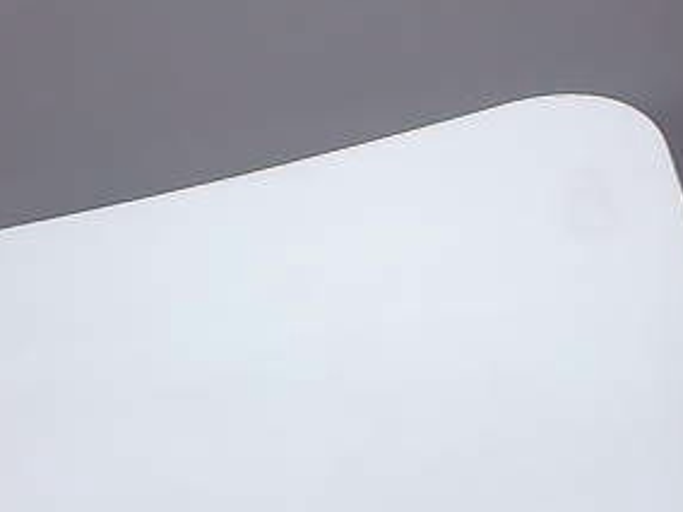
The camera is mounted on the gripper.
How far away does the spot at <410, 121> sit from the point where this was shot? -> 87.7 cm
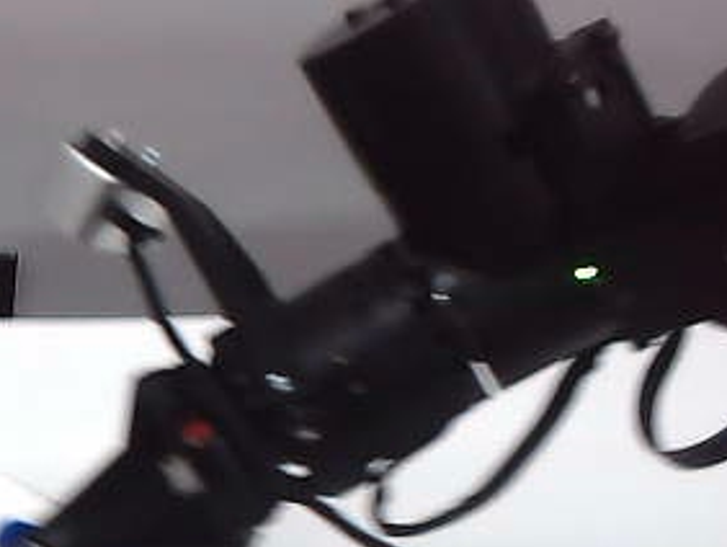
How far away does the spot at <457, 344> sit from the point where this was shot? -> 32.8 cm
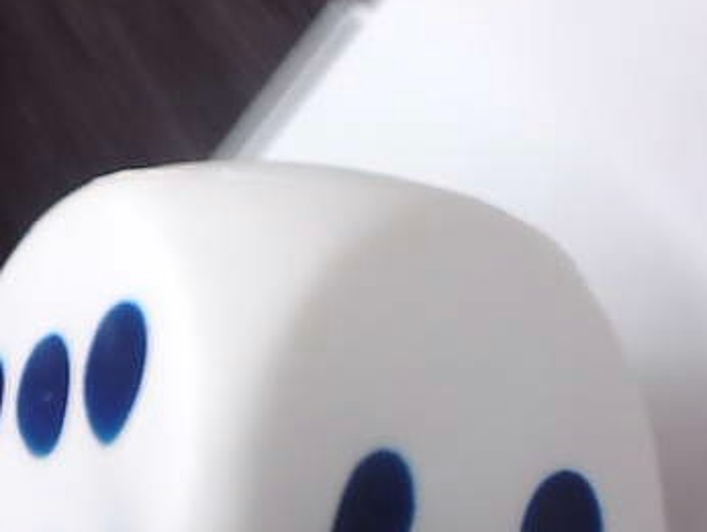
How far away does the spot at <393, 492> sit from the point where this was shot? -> 10.4 cm
